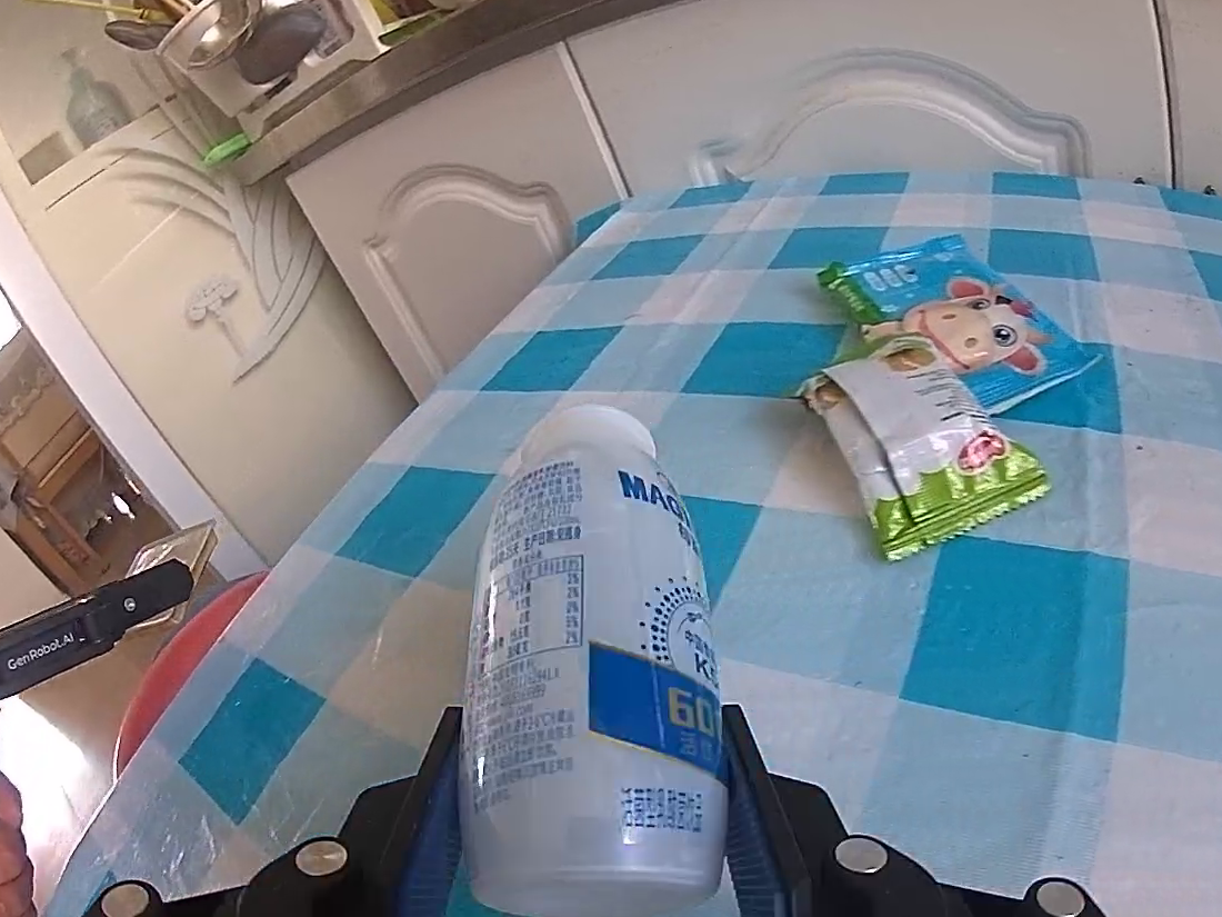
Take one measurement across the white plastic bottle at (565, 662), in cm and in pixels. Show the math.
Actual span ≈ 3.9 cm
Edges: (469, 662), (715, 662)
Apparent span = 715 - 469 = 246 px
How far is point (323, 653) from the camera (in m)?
0.236
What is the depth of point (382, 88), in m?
0.471
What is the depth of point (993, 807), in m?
0.123
